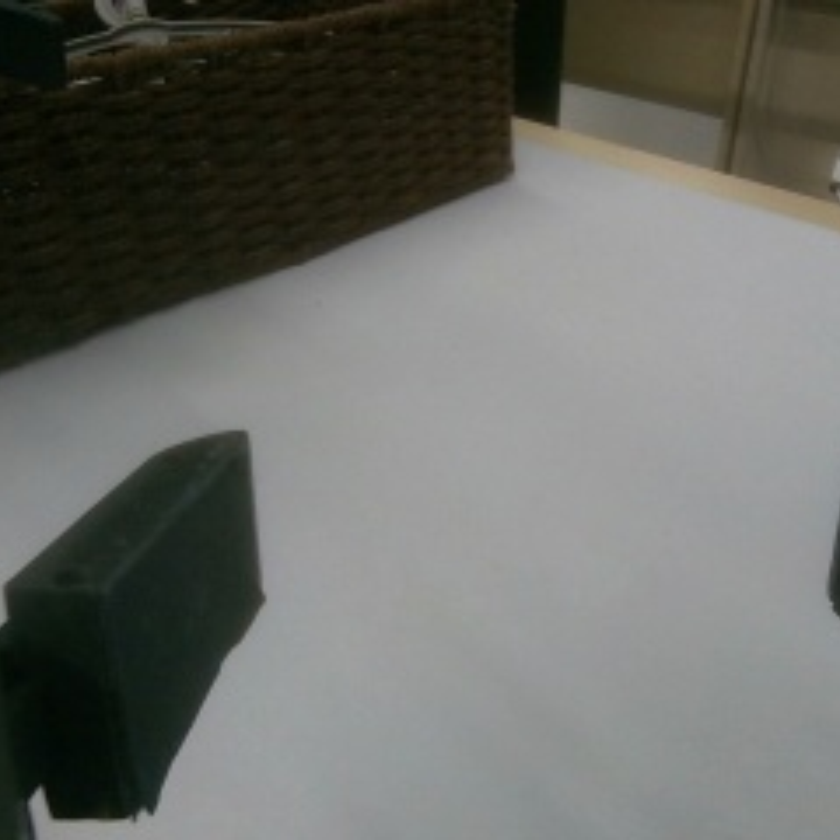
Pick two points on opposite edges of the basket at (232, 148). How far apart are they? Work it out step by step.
True size ≈ 11.7 cm
Edge pixels: (122, 49), (209, 289)
Apparent size = √((209 - 122)² + (289 - 49)²) = 255 px
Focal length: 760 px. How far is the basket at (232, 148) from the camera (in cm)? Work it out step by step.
Distance = focal length × true size / apparent size = 760 × 11.7 / 255 = 34.9 cm
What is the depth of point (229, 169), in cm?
38.5
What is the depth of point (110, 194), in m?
0.350
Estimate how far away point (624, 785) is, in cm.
18.8
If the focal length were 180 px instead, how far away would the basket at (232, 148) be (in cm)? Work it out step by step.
Distance = focal length × true size / apparent size = 180 × 11.7 / 255 = 8.3 cm
